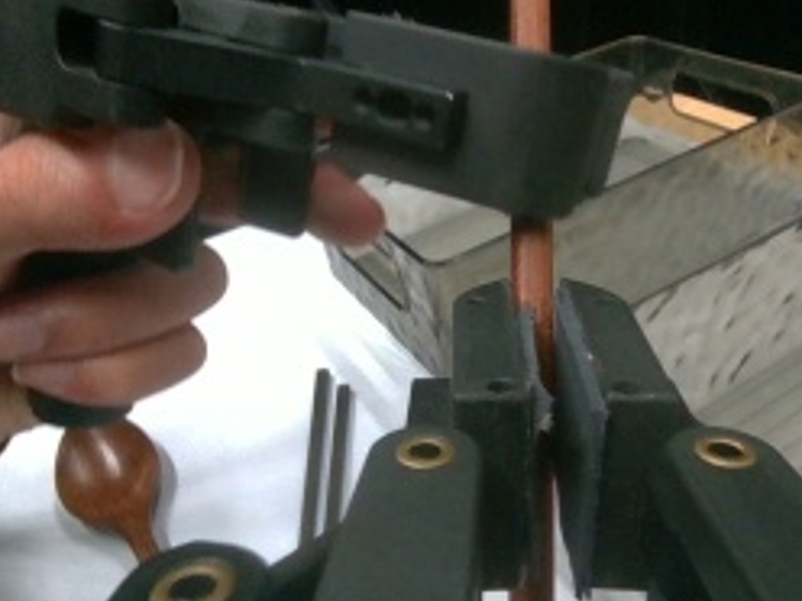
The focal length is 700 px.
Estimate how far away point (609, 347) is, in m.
0.088
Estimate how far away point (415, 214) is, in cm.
45.3
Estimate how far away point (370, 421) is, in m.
0.326
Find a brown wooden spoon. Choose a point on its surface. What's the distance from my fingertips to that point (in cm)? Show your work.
Where the fingertips would meet: at (519, 359), depth ~ 11.2 cm
Brown wooden spoon: at (105, 453), depth ~ 30.6 cm
Ahead = object depth - fingertip depth = 30.6 - 11.2 = 19.4 cm
Right of the fingertips ~ -16.6 cm
Down from the fingertips ~ 5.6 cm
Total distance = sqrt(ahead**2 + right**2 + down**2) = sqrt(19.4**2 + (-16.6)**2 + 5.6**2) = 26.1 cm
